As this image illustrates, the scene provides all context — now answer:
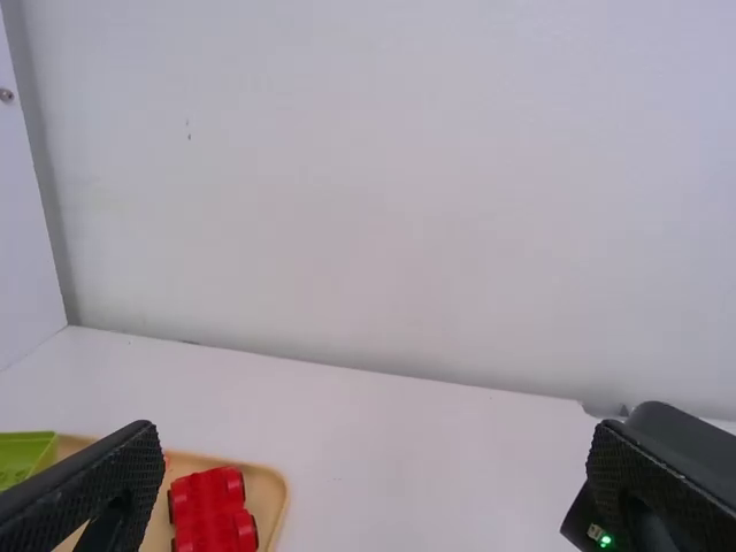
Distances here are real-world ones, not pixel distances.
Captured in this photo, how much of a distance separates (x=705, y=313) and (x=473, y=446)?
0.338m

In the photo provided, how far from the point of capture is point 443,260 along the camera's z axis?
1.855 feet

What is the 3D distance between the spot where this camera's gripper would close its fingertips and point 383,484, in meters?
0.379

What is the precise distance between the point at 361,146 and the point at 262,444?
34.8cm

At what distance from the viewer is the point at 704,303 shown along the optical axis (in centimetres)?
54.6

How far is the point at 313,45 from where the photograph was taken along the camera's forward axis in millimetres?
485

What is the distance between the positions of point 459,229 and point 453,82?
0.166 metres

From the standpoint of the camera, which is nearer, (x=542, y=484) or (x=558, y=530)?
(x=558, y=530)

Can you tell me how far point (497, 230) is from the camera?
543 millimetres

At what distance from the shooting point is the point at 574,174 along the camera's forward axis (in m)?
0.507

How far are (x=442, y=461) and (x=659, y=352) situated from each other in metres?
0.331

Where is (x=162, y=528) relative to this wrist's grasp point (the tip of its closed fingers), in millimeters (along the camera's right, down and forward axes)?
(-178, 170, 272)

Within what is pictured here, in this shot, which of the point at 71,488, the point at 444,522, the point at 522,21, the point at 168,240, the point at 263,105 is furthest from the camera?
the point at 168,240

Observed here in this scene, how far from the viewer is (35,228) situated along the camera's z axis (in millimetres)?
563

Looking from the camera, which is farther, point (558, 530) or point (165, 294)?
point (165, 294)

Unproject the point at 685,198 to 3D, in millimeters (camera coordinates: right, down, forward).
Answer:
(348, -93, 503)

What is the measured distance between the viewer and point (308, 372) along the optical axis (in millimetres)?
594

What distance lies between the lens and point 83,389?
0.520 meters

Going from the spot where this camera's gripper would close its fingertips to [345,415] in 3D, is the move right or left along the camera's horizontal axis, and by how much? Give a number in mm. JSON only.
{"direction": "left", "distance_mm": 38}

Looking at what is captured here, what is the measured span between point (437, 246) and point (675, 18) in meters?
0.330

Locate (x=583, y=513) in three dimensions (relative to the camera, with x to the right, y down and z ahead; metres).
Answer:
(0.081, 0.092, 0.175)

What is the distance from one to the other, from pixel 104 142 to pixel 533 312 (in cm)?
58.3

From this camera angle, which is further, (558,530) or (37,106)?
(37,106)

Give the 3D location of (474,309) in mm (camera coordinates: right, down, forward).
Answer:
(125, 38, 585)

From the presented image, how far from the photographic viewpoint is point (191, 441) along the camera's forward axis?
46.4 cm

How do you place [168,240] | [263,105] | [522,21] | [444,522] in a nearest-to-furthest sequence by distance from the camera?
[444,522] → [522,21] → [263,105] → [168,240]

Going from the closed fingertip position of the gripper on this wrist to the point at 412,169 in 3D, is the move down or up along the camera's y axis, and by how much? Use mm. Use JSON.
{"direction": "up", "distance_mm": 164}
